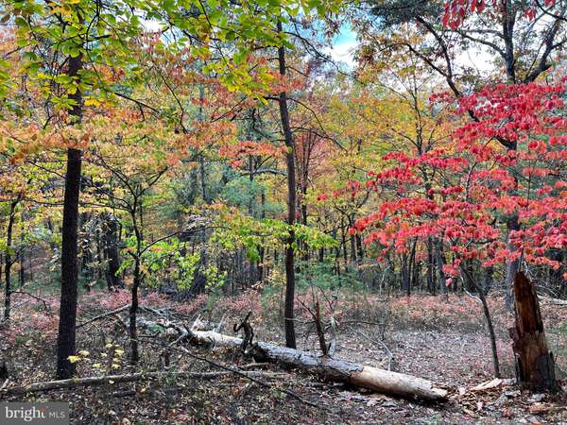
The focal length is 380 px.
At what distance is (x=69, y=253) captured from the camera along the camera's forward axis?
589cm

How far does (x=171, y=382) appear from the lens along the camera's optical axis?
5172 mm

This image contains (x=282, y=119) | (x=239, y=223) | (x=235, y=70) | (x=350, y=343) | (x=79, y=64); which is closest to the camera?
(x=235, y=70)

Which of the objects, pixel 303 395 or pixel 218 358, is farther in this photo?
pixel 218 358

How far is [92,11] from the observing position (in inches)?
148

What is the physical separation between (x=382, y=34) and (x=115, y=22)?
12.0 m

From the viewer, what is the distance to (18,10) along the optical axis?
3100mm

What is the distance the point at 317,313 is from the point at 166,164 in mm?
3624

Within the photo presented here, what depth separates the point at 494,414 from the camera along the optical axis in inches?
212

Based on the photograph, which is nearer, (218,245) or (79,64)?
(79,64)

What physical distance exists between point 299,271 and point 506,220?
10.7 metres

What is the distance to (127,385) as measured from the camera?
5.18 m

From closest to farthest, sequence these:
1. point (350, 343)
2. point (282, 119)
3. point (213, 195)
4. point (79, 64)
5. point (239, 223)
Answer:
point (79, 64) < point (239, 223) < point (282, 119) < point (350, 343) < point (213, 195)

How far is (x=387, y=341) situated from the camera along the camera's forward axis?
10.9 m

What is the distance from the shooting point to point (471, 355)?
34.1ft

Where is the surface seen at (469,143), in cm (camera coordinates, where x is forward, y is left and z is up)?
(796, -386, 144)

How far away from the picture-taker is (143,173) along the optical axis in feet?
25.9

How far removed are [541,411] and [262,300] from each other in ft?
33.2

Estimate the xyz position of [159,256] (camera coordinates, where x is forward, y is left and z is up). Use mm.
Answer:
(7125, 2314, -818)

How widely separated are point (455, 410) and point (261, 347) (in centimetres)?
359

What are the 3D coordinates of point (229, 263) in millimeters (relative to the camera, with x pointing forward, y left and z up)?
(20141, 2860, -2711)

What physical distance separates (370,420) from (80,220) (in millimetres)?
17430

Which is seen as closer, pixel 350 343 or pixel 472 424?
pixel 472 424
